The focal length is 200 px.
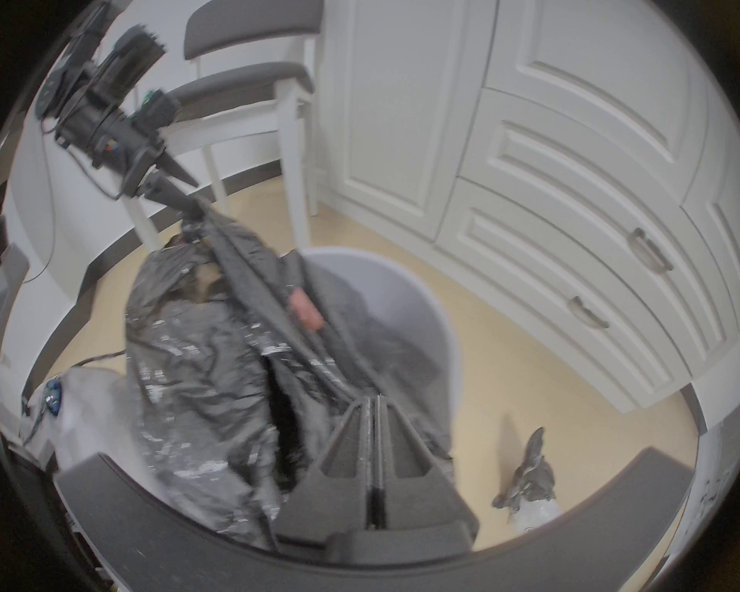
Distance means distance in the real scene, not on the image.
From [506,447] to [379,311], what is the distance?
372mm

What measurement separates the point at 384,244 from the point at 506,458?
62.4cm

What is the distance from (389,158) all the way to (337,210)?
330 millimetres

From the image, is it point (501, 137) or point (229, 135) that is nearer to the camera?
point (229, 135)

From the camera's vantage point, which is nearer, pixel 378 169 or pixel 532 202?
pixel 532 202

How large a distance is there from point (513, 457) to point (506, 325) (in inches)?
12.15

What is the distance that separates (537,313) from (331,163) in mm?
744

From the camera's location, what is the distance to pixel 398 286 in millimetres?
209

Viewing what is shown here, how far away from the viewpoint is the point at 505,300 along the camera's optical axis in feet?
1.462

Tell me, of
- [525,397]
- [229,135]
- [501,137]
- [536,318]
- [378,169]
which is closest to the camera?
[229,135]

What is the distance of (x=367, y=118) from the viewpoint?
40.4 centimetres

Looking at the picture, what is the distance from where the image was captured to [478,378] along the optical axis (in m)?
0.370

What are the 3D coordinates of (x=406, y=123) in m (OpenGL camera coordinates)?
(0.082, 0.384, -0.355)

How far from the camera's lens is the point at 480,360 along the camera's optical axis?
395 mm

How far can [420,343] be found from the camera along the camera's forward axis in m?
0.192

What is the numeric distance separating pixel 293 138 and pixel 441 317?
0.301 metres

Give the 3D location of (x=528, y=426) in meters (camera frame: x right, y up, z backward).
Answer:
(0.330, -0.270, -0.299)

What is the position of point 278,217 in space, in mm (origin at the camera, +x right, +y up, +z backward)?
(-349, 305, -697)

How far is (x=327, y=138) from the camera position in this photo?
1.727ft

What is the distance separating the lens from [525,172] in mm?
260

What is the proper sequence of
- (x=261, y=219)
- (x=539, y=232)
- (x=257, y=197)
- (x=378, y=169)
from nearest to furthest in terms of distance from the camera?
1. (x=539, y=232)
2. (x=378, y=169)
3. (x=261, y=219)
4. (x=257, y=197)

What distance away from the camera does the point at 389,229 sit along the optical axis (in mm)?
602

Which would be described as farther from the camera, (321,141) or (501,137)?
(321,141)
